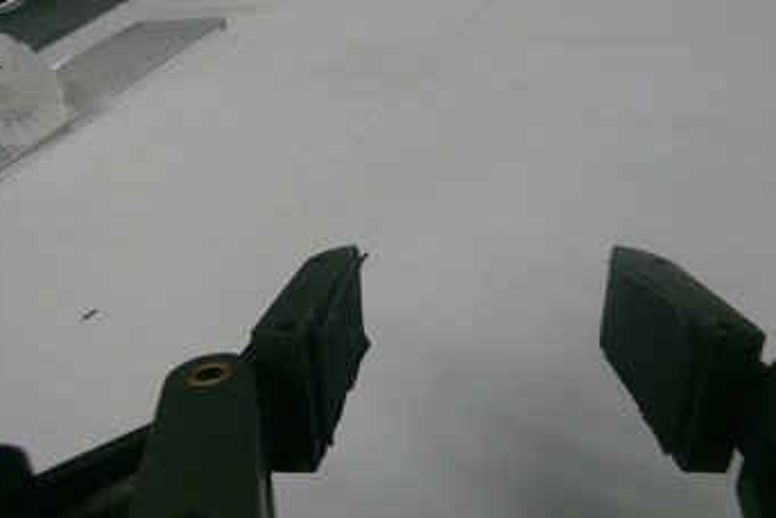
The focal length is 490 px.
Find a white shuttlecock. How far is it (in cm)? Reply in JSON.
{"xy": [14, 89], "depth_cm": 35.0}
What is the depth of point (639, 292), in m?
0.085
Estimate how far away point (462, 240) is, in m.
0.181
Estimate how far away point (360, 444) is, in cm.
13.6
